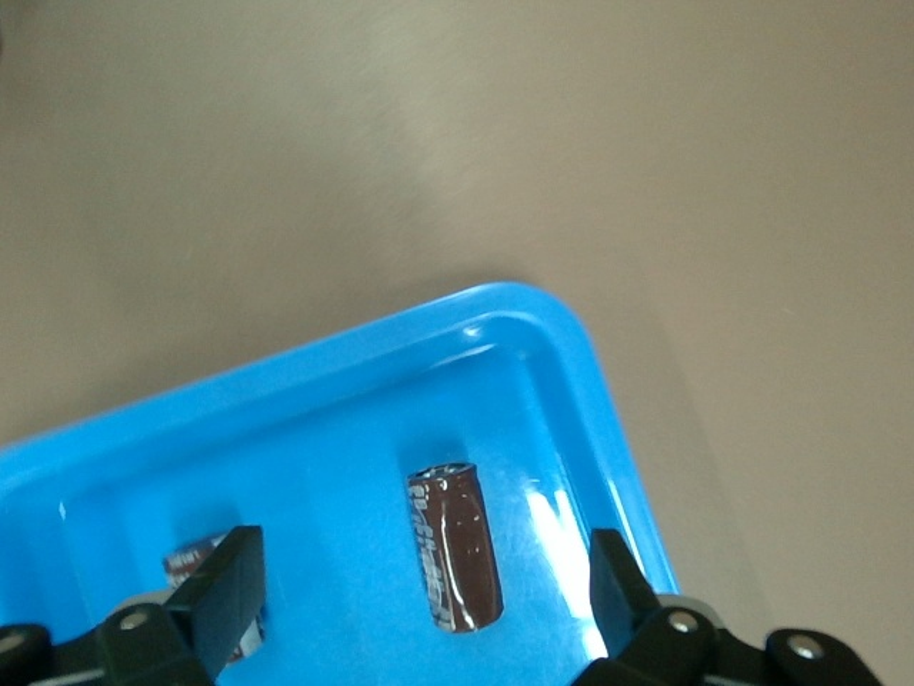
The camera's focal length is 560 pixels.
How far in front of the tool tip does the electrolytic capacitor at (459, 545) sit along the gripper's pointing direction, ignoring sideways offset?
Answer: ~5.1 centimeters.
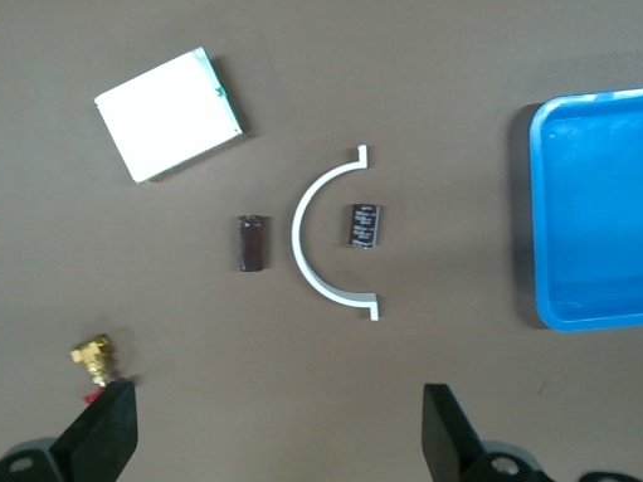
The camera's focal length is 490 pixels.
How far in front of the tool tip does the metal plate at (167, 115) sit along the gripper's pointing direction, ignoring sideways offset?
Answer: ~36.8 centimeters.
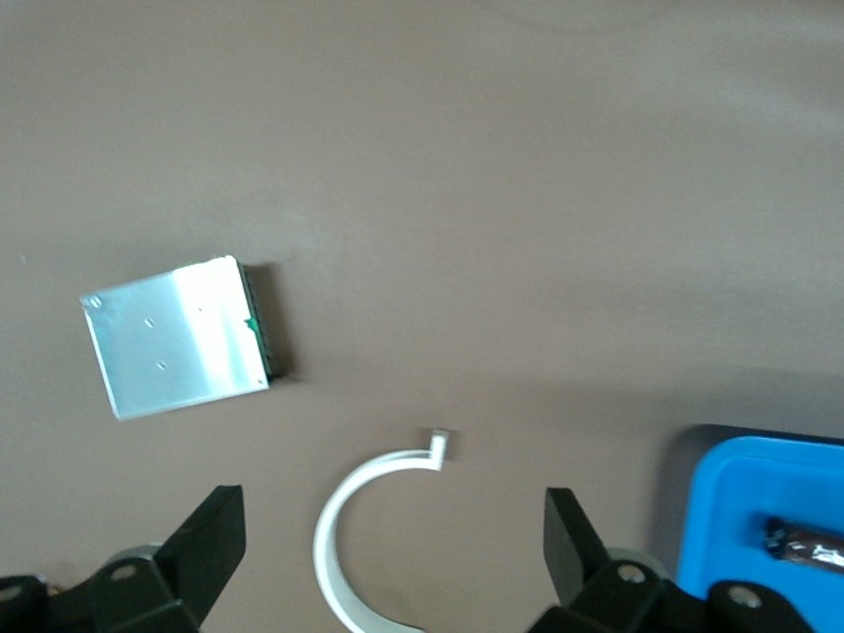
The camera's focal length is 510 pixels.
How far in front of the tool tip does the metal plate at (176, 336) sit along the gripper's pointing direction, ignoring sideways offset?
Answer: ~21.8 centimeters.
